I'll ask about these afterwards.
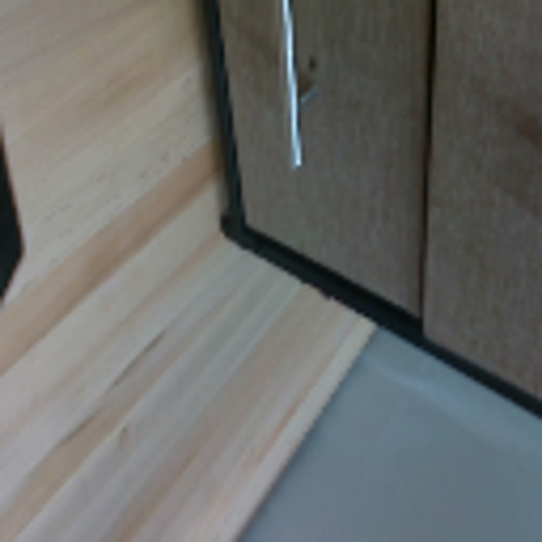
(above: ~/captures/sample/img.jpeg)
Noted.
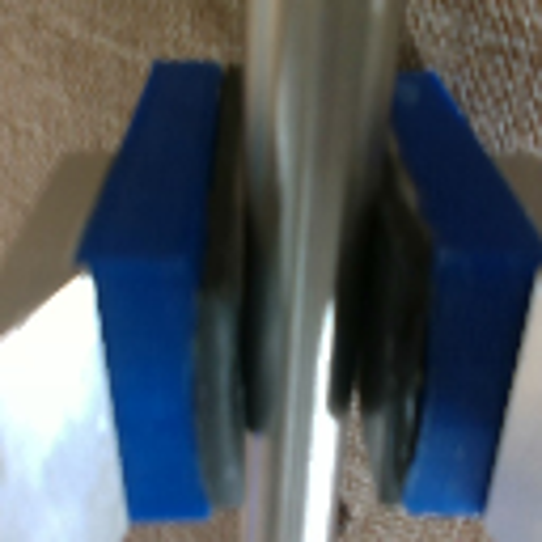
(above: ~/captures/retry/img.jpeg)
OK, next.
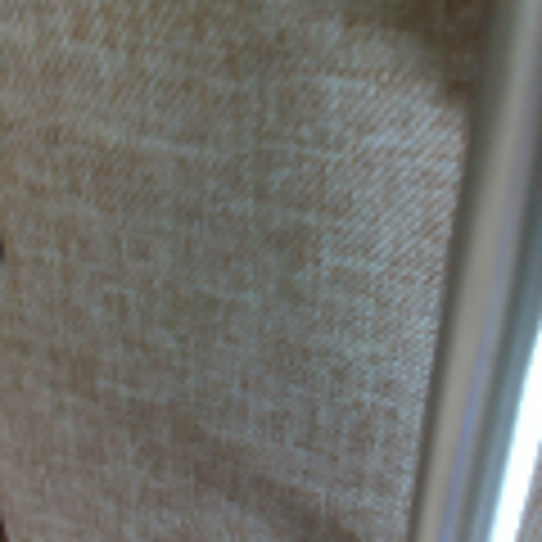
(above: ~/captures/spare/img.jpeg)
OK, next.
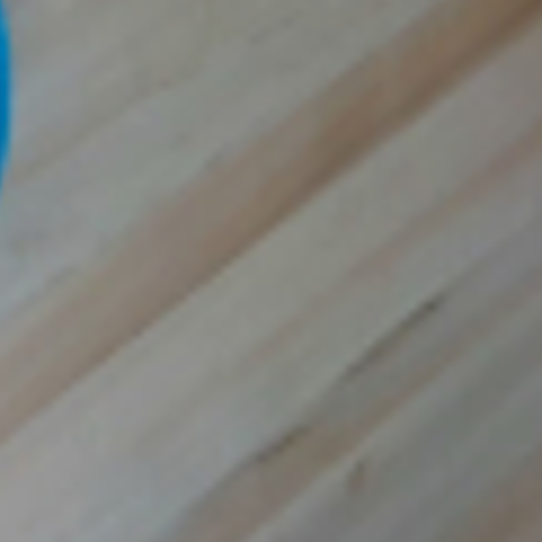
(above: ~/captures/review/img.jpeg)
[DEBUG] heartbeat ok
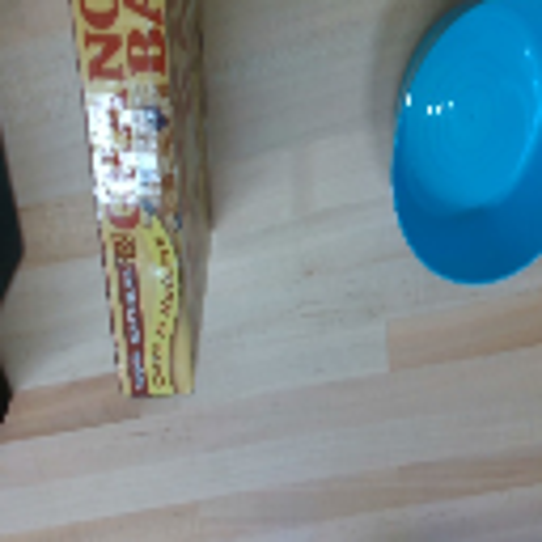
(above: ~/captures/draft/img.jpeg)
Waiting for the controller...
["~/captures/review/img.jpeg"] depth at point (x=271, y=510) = 0.537 metres
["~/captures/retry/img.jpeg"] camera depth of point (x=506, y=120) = 0.272 metres
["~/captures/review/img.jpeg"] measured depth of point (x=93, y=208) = 0.450 metres
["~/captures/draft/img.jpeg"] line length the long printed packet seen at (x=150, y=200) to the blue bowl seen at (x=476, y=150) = 0.225 metres
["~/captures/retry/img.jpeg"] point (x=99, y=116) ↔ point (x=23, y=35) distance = 0.073 metres
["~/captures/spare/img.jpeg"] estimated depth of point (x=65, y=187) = 0.100 metres
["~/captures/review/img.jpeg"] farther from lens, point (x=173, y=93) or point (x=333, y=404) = Point (x=333, y=404)
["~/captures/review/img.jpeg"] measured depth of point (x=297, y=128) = 0.487 metres
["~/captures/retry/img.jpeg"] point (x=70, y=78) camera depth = 0.377 metres
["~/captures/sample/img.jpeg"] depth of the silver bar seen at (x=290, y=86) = 0.400 metres
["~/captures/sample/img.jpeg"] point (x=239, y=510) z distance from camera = 0.695 metres
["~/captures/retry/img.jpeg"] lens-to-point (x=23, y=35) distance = 0.382 metres
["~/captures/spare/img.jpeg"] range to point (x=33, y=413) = 0.125 metres
